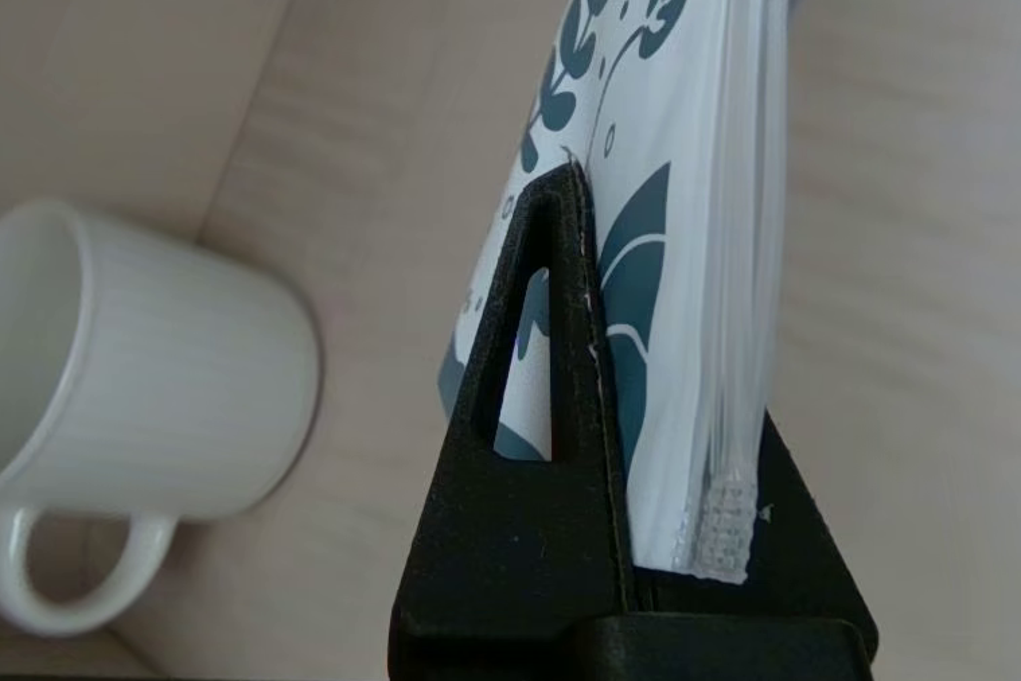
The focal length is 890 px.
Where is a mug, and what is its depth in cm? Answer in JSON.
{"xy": [116, 372], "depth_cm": 24.6}
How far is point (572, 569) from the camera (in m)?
0.073
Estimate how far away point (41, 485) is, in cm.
24.4
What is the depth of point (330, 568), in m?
0.288
